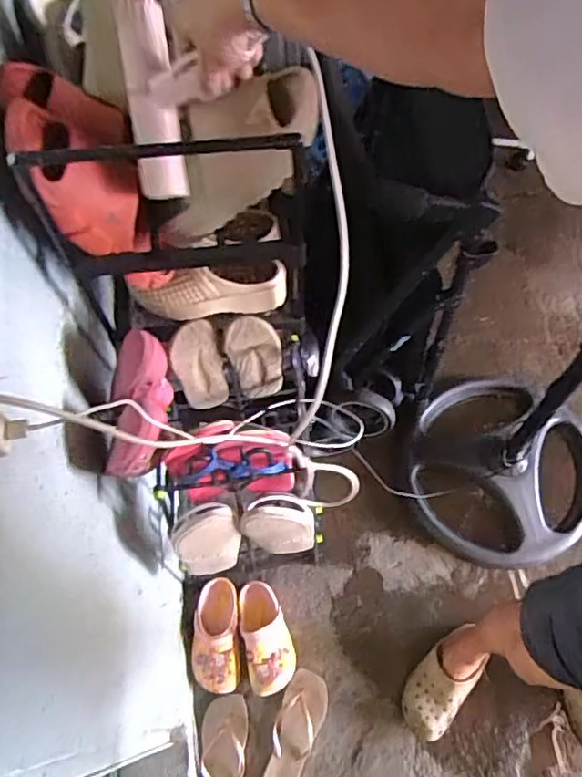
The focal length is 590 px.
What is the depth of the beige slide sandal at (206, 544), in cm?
98.7
